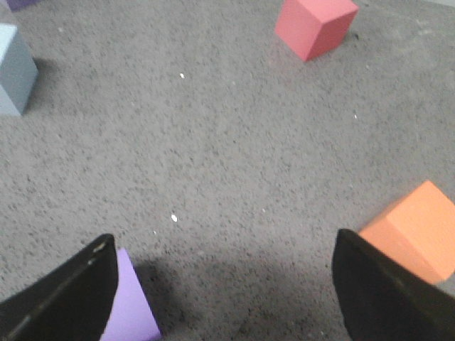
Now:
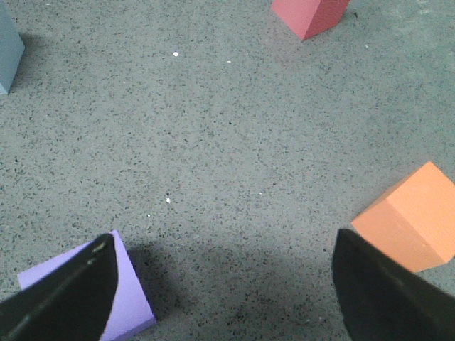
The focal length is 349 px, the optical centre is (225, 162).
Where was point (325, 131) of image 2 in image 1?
[326, 149]
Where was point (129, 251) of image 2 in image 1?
[135, 267]
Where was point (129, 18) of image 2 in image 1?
[137, 42]
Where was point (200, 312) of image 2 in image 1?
[204, 327]
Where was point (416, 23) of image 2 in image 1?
[415, 44]
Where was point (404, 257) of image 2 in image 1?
hidden
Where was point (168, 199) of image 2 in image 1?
[173, 216]
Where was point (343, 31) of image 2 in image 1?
[344, 52]
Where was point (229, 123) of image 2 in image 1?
[234, 142]
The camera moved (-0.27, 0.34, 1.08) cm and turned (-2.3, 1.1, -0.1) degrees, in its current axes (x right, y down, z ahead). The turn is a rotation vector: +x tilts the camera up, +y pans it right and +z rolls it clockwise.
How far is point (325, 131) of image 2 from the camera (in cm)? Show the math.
Same point in image 1: (326, 149)
Lens distortion: small
With the camera's turn undone = (326, 149) rotated by (2.3, -1.1, 0.1) degrees = (319, 135)
Shift in x = 319 − 325 = -6 px, too small to triangulate
Estimated depth ≈ 36.4 cm
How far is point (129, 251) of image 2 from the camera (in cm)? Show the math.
Same point in image 1: (135, 267)
Lens distortion: small
With the camera's turn undone = (135, 267) rotated by (2.3, -1.1, 0.1) degrees = (129, 252)
Shift in y = 252 − 251 = 1 px, too small to triangulate
Estimated depth ≈ 28.1 cm
